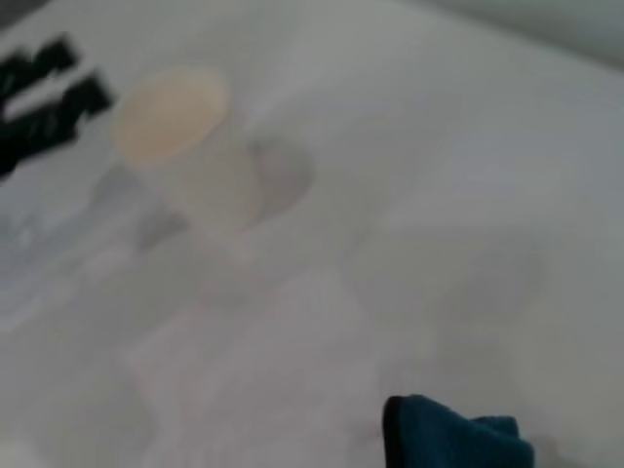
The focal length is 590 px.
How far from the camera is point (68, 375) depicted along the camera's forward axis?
339mm

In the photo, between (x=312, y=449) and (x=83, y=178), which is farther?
(x=83, y=178)

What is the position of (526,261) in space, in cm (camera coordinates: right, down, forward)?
(10.9, 1.4, 31.2)

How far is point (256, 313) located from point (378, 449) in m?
0.101

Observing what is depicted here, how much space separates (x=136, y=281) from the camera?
14.44 inches

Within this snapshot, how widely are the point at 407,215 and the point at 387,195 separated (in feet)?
0.066

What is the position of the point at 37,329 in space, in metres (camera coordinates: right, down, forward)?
(-0.171, 0.057, 0.363)

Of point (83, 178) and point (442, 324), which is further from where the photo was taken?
point (83, 178)

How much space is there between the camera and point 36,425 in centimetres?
32.4

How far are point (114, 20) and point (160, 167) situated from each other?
0.327 m

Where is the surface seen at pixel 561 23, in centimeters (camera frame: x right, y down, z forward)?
(16.9, -14.7, 41.5)

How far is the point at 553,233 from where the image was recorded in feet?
1.045

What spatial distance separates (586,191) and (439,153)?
0.087m

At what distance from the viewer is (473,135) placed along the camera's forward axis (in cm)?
37.0

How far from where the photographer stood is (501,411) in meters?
0.272

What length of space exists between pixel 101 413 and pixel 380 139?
23.2 centimetres

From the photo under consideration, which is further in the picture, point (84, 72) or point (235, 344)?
point (84, 72)

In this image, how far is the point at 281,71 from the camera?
45.0cm

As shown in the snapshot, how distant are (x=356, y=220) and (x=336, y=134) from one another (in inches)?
2.97

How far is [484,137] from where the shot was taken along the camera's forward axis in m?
0.367

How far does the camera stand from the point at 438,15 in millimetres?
446
